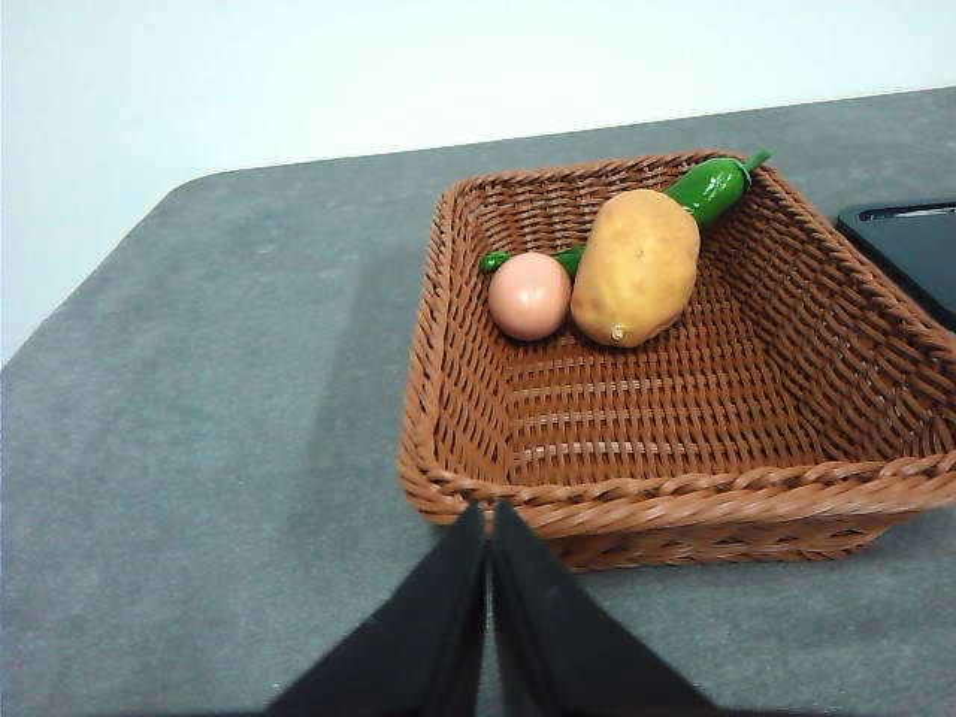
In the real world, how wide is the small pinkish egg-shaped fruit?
4.1 centimeters.
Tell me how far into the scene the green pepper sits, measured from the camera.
38.6 centimeters.
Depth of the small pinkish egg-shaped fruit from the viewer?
33.6 centimeters.
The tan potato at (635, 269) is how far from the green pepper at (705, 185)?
11.1 centimeters.
